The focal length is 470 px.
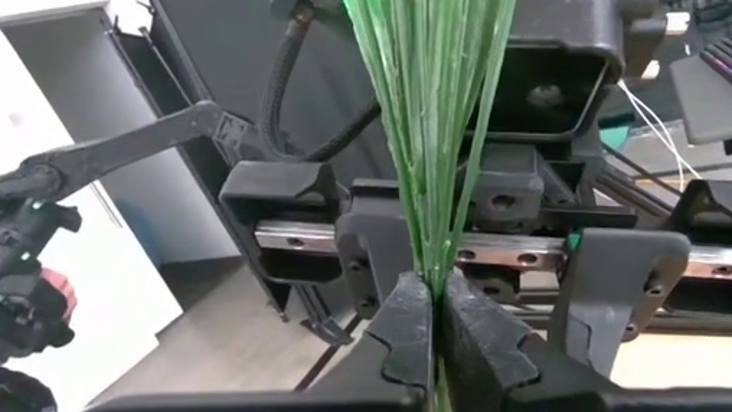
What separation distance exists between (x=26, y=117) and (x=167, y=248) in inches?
51.39

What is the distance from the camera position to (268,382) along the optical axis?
227.8cm

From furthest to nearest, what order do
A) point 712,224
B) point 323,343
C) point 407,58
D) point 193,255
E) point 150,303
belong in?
point 193,255
point 150,303
point 323,343
point 712,224
point 407,58

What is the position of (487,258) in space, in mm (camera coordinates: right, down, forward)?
(41, 18, 154)

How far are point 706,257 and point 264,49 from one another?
85.52 inches

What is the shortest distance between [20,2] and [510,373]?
3.574 m

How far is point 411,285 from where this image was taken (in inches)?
3.78

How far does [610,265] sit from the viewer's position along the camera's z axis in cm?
12.5

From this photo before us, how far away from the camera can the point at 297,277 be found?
188 mm

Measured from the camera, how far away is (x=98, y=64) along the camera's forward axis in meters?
3.098

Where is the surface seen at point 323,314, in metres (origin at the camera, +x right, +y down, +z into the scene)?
(-0.219, 0.575, 2.478)

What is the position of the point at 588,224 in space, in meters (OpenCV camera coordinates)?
(0.071, 0.006, 0.144)

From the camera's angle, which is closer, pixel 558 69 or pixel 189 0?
pixel 558 69

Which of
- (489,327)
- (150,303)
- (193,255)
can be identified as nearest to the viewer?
(489,327)

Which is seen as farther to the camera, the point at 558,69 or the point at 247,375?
the point at 247,375

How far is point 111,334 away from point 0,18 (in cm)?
192.0

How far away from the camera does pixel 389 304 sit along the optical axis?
0.283ft

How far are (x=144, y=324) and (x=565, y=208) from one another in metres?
3.510

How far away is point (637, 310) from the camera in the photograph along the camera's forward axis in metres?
0.131

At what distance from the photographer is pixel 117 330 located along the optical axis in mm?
3028

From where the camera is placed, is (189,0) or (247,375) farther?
(247,375)

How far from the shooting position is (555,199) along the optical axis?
0.150 metres

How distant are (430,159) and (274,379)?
237.4cm
